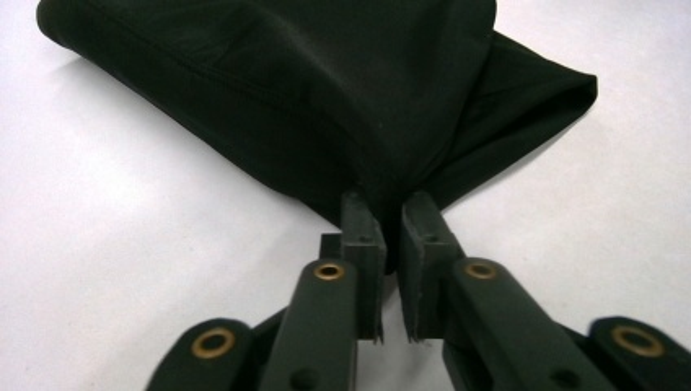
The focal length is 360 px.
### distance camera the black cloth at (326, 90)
roughly 104 millimetres

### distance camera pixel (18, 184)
roughly 130 millimetres

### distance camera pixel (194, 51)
roughly 120 millimetres

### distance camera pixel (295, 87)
roughly 106 millimetres

